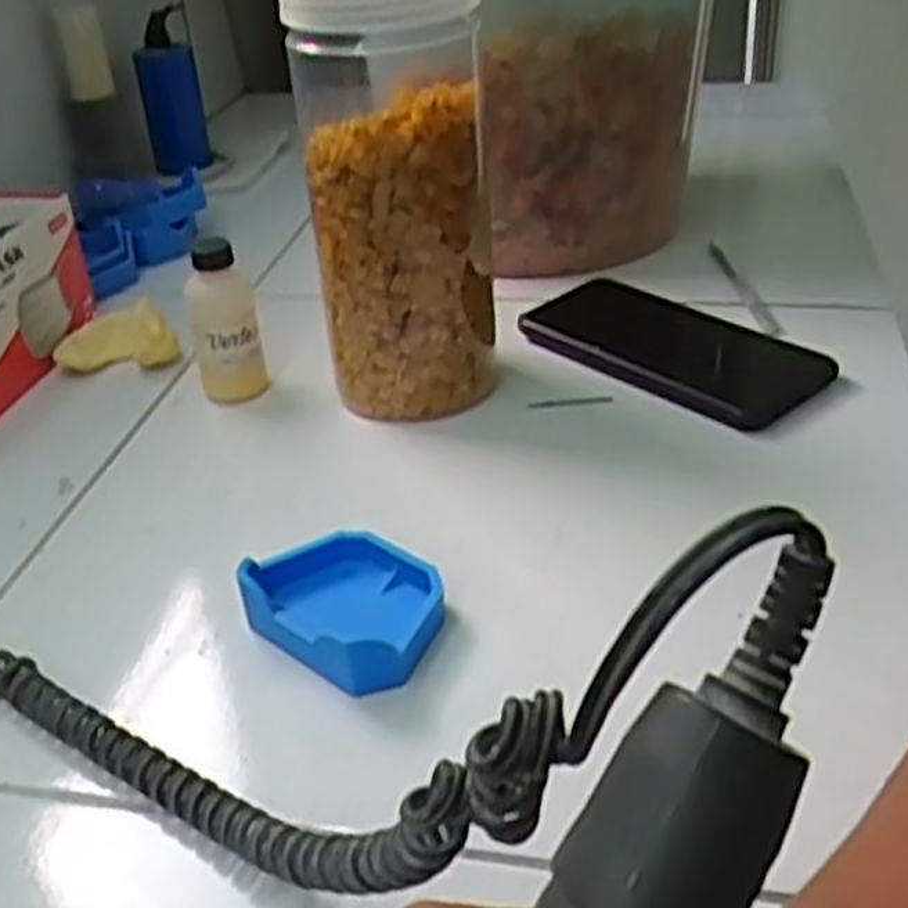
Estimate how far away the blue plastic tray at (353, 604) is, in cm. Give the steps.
Edge pixels: (243, 610), (446, 610)
True size ≈ 8.0 cm
Size in pixels = 446 - 243 = 203 px
Focal length ≈ 1070 px
Depth = focal length × true size / size in pixels = 1070 × 8.0 / 203 = 42.2 cm
